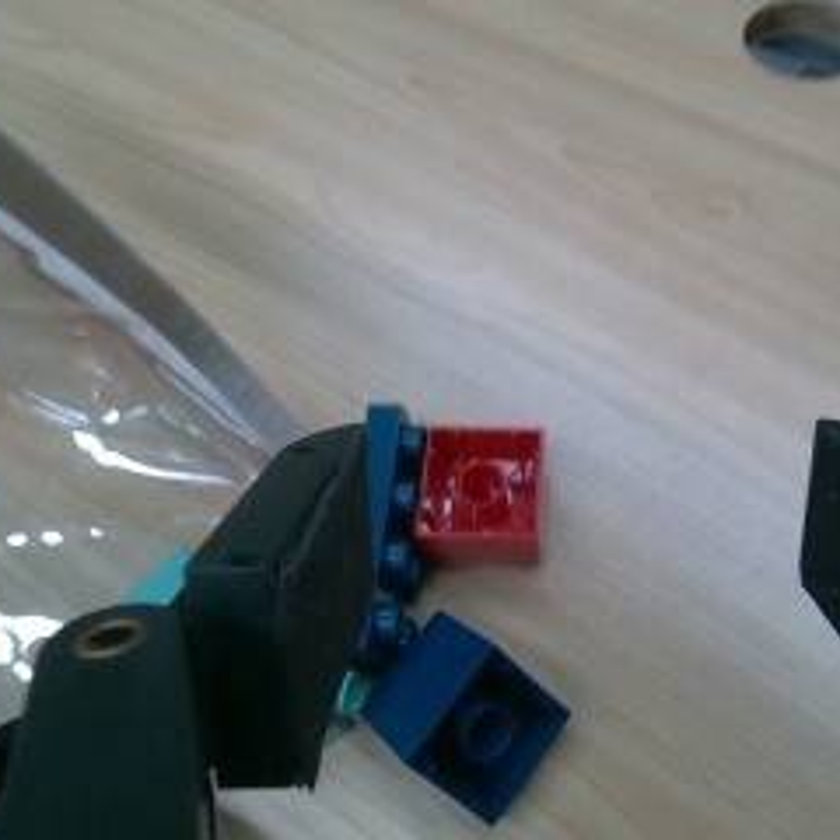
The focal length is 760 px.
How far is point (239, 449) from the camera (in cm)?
23.3
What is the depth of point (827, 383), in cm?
22.7
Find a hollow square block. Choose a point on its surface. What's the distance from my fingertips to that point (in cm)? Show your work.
Where the fingertips would meet: pixel (583, 465), depth ~ 11.2 cm
Hollow square block: pixel (460, 708), depth ~ 17.3 cm
Ahead = object depth - fingertip depth = 17.3 - 11.2 = 6.1 cm
Right of the fingertips ~ -2.3 cm
Down from the fingertips ~ 5.9 cm
Distance = sqrt(ahead**2 + right**2 + down**2) = sqrt(6.1**2 + (-2.3)**2 + 5.9**2) = 8.8 cm
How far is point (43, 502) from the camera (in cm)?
23.2
